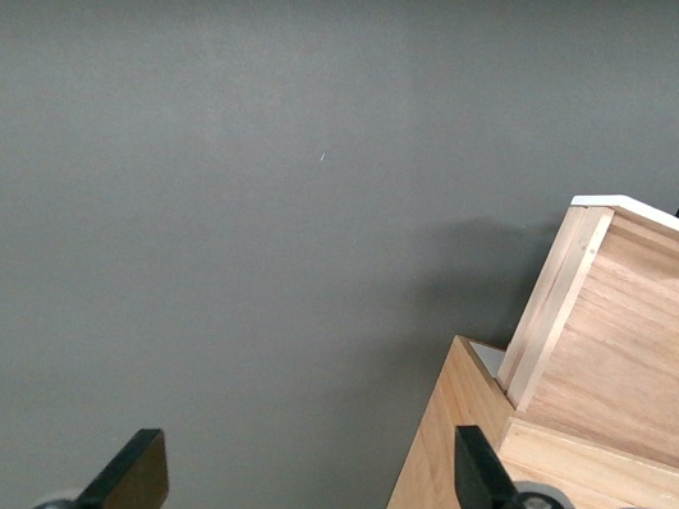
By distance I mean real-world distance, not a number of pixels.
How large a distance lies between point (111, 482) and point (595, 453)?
0.37m

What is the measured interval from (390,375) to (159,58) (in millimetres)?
438

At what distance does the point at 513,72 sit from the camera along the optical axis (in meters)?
0.53

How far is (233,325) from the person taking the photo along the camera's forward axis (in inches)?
23.01

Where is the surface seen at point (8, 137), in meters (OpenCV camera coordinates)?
(-0.366, -0.129, 0.552)

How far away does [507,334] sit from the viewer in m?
0.58

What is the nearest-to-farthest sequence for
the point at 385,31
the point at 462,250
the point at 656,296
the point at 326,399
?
1. the point at 656,296
2. the point at 385,31
3. the point at 462,250
4. the point at 326,399

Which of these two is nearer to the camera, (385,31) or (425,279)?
(385,31)

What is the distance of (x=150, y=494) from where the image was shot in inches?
5.40

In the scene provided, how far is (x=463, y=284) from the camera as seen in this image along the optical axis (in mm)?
567

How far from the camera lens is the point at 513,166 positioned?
54.3cm

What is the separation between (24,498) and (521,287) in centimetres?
68.4

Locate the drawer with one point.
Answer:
[622,331]

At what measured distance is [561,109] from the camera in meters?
0.53

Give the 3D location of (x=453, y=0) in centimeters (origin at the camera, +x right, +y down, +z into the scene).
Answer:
(11.7, -26.1, 51.5)

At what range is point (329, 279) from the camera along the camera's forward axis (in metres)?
0.57

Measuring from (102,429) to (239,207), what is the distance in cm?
33.3

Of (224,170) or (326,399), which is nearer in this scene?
(224,170)
